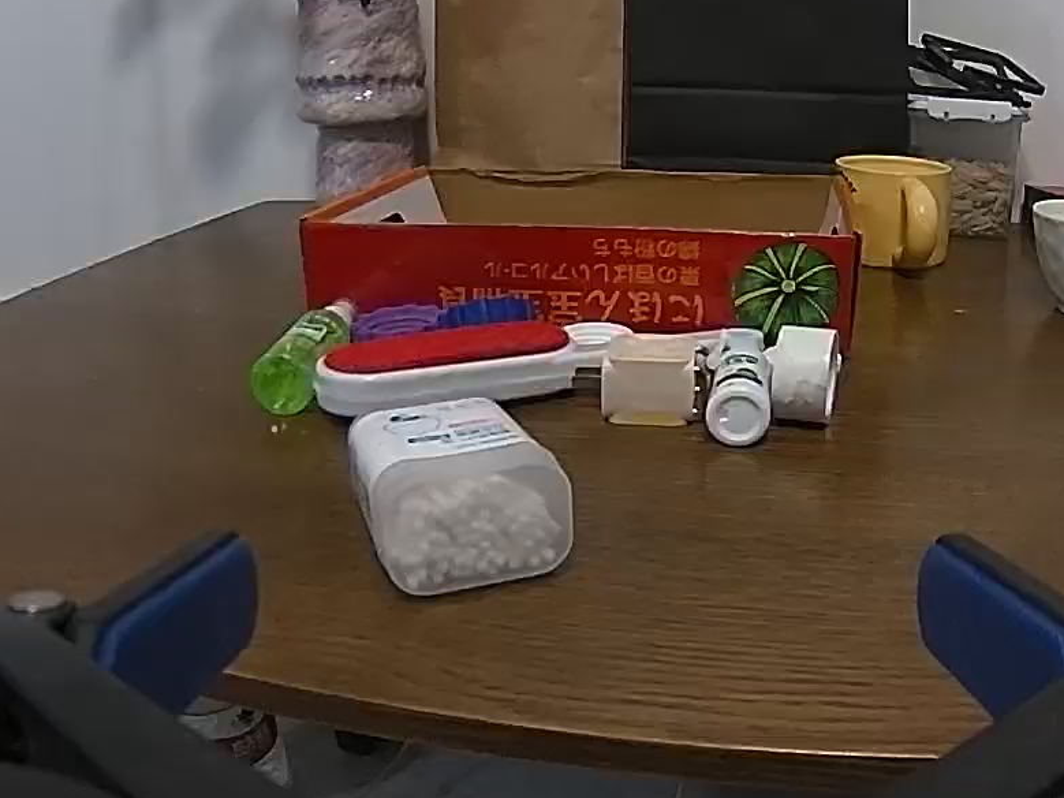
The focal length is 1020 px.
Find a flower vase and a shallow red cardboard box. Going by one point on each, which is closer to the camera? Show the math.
Flower vase: pixel (365, 70), depth ≈ 96.8 cm
Shallow red cardboard box: pixel (645, 249), depth ≈ 57.0 cm
Compare the depths: 57.0 < 96.8
Closer: shallow red cardboard box
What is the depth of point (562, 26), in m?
0.964
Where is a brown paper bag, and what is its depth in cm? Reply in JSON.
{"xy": [532, 21], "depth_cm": 97.4}
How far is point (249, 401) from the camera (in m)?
0.556
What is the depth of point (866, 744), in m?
0.285
